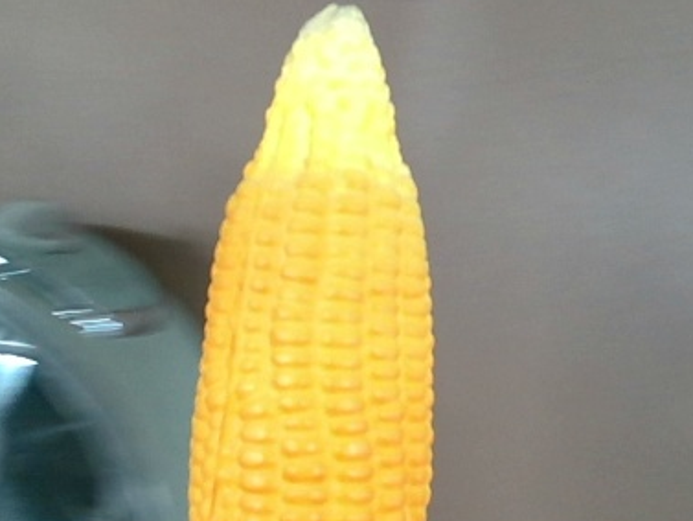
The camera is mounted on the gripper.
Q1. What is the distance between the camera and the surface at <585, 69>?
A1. About 0.354 m.

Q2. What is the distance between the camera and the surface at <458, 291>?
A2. About 0.365 m.

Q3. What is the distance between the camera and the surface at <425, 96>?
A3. About 0.361 m.

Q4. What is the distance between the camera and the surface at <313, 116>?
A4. About 0.133 m.

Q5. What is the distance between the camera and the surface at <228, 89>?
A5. About 0.370 m.

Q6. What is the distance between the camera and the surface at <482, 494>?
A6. About 0.369 m.

